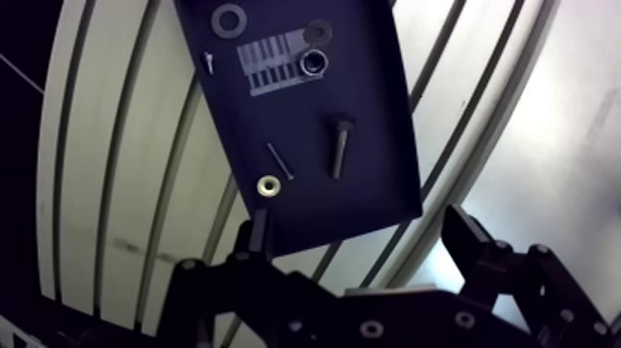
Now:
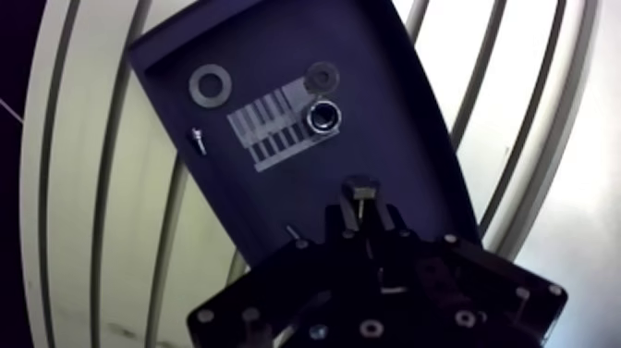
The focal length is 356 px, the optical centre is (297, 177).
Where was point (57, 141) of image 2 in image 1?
[82, 75]
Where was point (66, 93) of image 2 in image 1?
[93, 34]
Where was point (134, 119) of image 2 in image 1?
[154, 57]
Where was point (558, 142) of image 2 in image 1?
[510, 101]
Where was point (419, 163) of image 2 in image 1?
[387, 105]
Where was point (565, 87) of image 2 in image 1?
[520, 56]
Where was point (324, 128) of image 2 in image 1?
[312, 71]
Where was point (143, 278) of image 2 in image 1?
[150, 194]
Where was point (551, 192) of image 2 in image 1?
[500, 141]
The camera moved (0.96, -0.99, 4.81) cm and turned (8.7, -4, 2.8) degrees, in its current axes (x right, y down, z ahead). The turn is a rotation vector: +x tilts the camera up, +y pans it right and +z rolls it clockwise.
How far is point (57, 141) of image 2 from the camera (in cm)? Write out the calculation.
Same point in image 1: (82, 75)
Lens distortion: too large to triangulate
Depth by eye ≈ 19.4 cm
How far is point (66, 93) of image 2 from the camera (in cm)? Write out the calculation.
Same point in image 1: (93, 34)
Lens distortion: too large to triangulate
Depth by eye ≈ 18.5 cm
